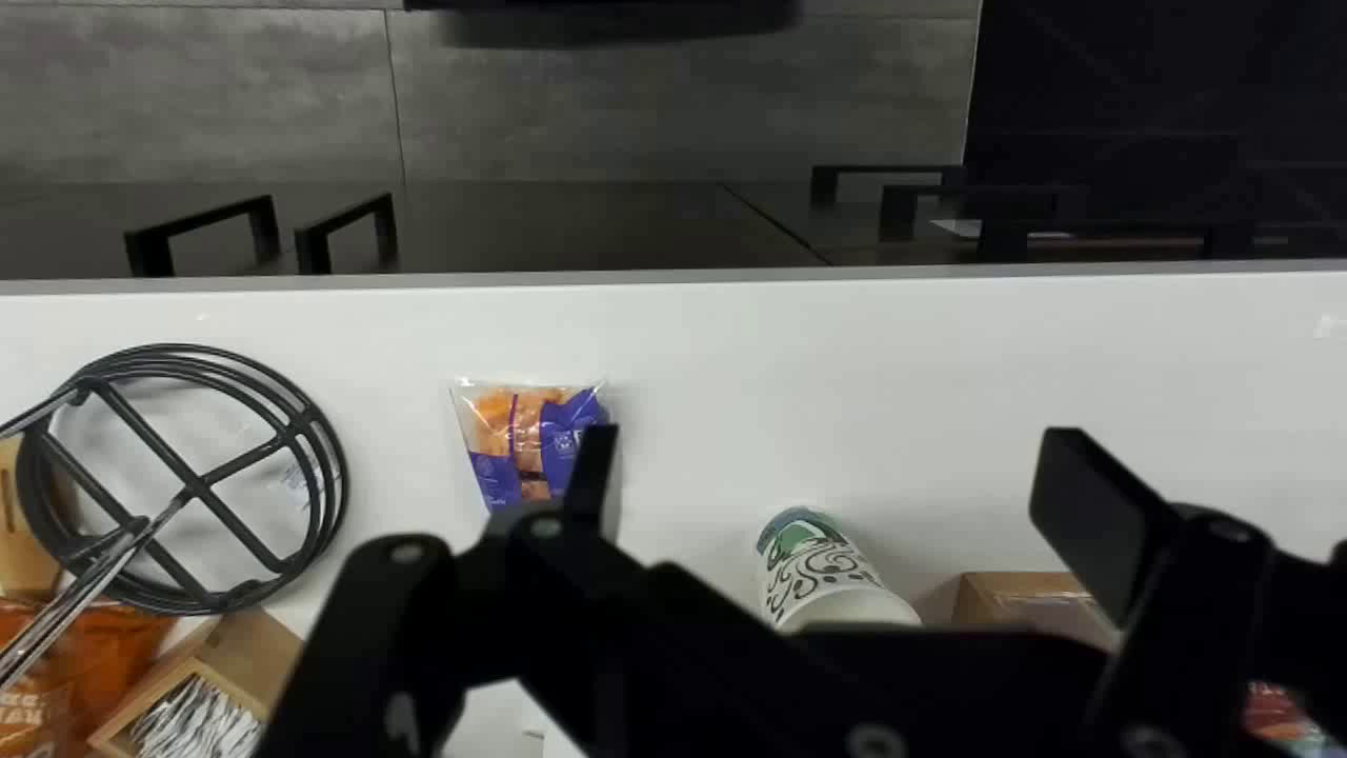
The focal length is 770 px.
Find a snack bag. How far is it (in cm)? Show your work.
Position in the image: (531, 437)
Edge pixels: (465, 451), (610, 417)
Apparent span = √((610 − 465)² + (451 − 417)²) = 149 px
Physical span ≈ 8.7 cm
Depth = focal length × physical span ÷ apparent span = 770 × 8.7 ÷ 149 = 45.0 cm
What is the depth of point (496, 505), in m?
0.460
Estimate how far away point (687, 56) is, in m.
1.205
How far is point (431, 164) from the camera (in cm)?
123.3
